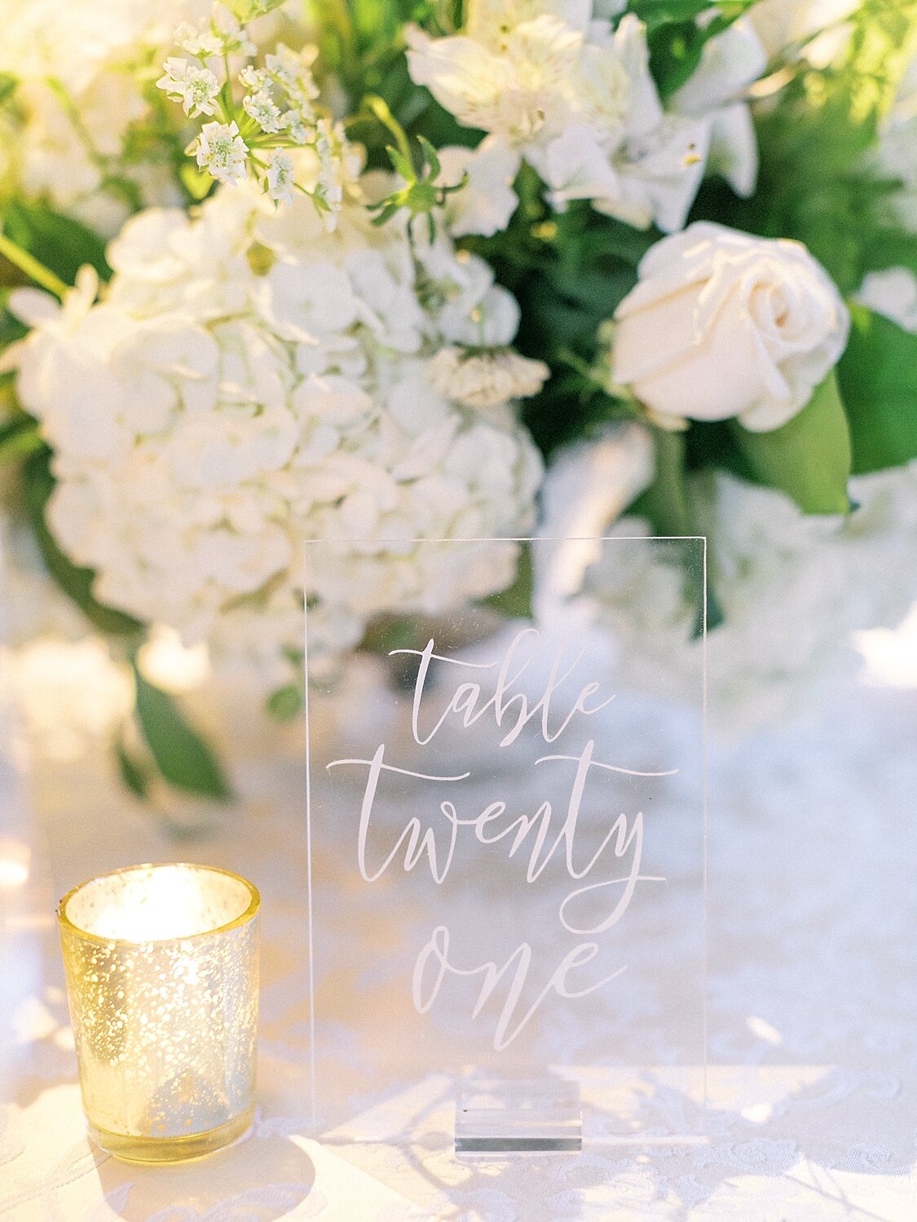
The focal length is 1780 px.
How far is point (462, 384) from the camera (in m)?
0.548
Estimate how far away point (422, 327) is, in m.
0.560
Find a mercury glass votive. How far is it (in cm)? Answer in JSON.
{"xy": [163, 1007], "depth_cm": 49.9}
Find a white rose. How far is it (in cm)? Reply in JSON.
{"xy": [729, 329], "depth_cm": 53.3}
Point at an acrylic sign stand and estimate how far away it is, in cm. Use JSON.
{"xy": [511, 860], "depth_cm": 53.1}
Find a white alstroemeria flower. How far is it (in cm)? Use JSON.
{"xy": [565, 110], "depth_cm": 52.9}
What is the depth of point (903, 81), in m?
0.577
